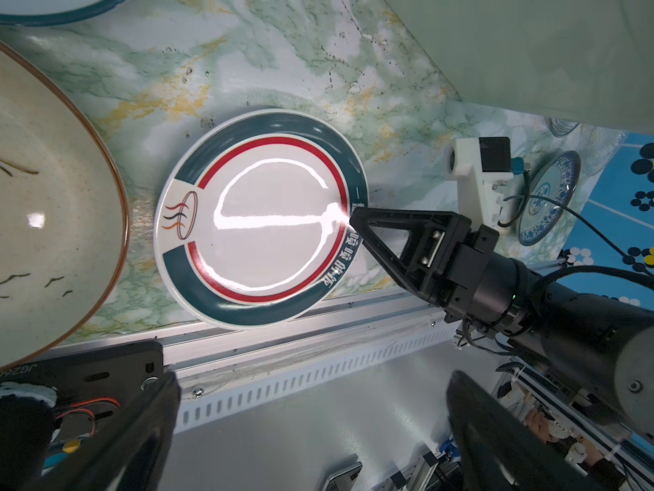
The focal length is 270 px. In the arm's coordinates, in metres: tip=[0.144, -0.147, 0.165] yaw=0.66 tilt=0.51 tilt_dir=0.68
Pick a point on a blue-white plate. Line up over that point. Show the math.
Blue-white plate: at (258, 242)
Where the gripper would land: (211, 219)
Offset right in the picture ~ 0.036 m
Offset up in the picture ~ -0.029 m
Picture right, in the arm's axes = (cos(yaw), sin(yaw)) = (cos(0.66), sin(0.66)) = (0.790, 0.613)
Picture up, in the arm's axes = (-sin(yaw), cos(yaw)) = (-0.613, 0.790)
Move = offset right * picture right + offset up * picture up = 0.036 * (0.790, 0.613) + (-0.029) * (-0.613, 0.790) = (0.046, -0.001) m
Target = tip + move = (0.144, -0.147) + (0.046, -0.001) = (0.190, -0.148) m
Distance to move = sqrt(0.046**2 + (-0.001)**2) = 0.046 m
Lined up to begin with (within 0.02 m)? 0.046 >= 0.02, so no
